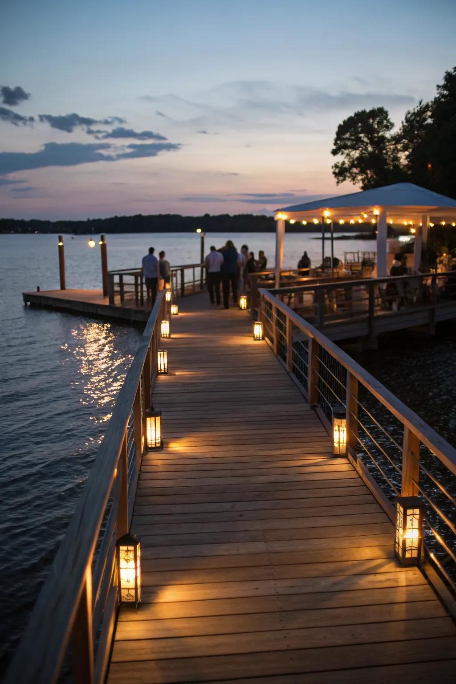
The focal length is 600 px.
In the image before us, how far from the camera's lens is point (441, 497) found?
266 inches

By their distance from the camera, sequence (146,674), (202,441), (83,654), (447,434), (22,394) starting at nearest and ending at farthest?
(83,654), (146,674), (202,441), (447,434), (22,394)

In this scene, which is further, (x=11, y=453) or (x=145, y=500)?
(x=11, y=453)

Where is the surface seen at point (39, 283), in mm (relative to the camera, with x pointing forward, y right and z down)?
(48750, -15247, -4710)

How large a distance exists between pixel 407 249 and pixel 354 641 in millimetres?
35329

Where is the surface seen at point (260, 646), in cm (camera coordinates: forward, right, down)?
(264, 14, 134)

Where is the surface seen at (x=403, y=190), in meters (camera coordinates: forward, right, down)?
(13.41, 3.91, -3.37)

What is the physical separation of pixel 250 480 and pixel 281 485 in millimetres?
242

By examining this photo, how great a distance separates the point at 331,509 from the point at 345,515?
120mm

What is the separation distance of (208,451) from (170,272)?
1259 cm

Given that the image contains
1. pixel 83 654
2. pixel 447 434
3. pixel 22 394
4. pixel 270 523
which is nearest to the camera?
pixel 83 654

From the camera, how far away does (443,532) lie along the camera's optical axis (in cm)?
597

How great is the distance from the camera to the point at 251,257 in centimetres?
1778

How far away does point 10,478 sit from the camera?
834 centimetres

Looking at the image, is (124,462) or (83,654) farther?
(124,462)

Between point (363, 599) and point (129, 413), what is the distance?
5.10 ft

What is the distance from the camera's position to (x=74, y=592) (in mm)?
1659

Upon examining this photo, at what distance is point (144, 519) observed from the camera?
12.8 feet

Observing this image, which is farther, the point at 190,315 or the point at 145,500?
the point at 190,315

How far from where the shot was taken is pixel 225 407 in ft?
21.3

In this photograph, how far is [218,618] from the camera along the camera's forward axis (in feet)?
9.34

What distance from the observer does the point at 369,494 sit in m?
4.29

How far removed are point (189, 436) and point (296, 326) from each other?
715 cm
